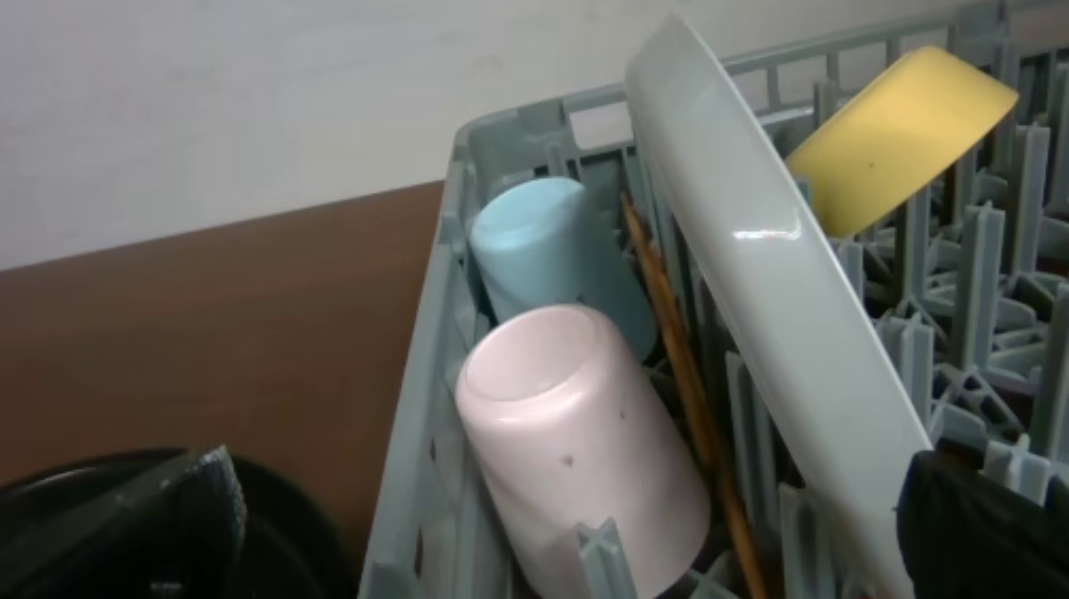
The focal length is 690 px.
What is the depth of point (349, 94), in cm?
60.2
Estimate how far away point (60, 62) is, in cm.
58.8
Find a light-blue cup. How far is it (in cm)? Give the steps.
Location: (551, 260)
Edges: (496, 317), (619, 251)
Span in pixels = sqrt((619 - 496)^2 + (317 - 251)^2) = 140 px
True span ≈ 6.4 cm
Depth = focal length * true span / span in pixels = 690 * 6.4 / 140 = 31.5 cm
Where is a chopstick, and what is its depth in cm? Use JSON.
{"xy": [706, 434], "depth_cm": 27.8}
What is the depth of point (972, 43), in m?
0.442
